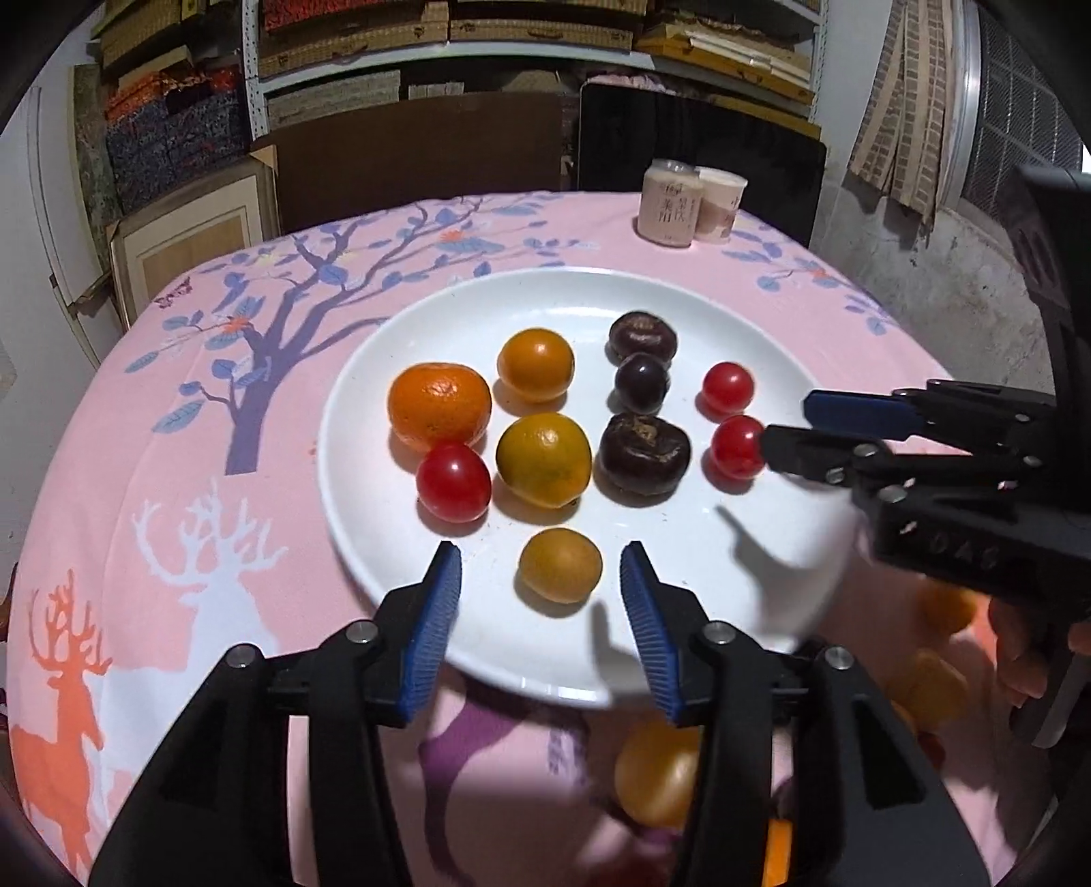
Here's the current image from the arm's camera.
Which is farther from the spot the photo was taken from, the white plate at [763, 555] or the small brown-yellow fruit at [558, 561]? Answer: the white plate
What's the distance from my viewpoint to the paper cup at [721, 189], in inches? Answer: about 14.5 in
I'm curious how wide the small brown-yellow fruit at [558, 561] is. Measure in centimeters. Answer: about 2.8 cm
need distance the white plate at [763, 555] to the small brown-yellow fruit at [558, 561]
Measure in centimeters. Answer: about 9.7 cm
